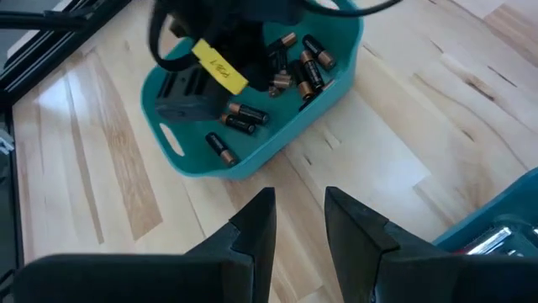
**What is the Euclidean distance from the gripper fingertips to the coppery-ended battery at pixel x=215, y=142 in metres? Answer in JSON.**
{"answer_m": 0.216}

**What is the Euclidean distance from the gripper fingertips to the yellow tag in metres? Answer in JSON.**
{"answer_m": 0.112}

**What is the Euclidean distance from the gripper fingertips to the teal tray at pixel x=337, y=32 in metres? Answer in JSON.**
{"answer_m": 0.229}

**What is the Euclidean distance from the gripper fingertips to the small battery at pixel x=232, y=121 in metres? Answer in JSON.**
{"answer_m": 0.215}

